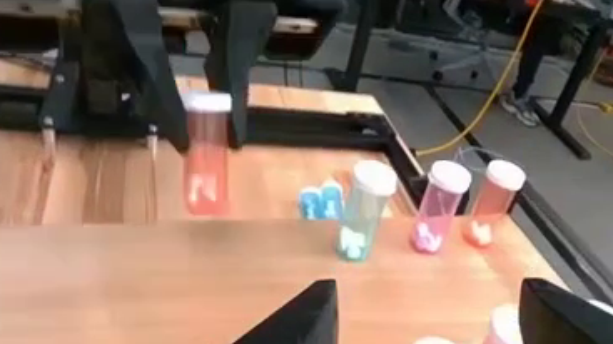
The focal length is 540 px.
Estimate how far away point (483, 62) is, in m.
3.636
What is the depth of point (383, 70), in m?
3.303
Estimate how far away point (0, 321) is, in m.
0.247
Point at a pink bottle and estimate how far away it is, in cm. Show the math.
Pixel: (448, 176)
Edge pixels: (417, 251), (455, 163)
Apparent size = sqrt((455 - 417)^2 + (251 - 163)^2) = 96 px
True size ≈ 6.7 cm
Distance = focal length * true size / apparent size = 540 * 6.7 / 96 = 37.7 cm
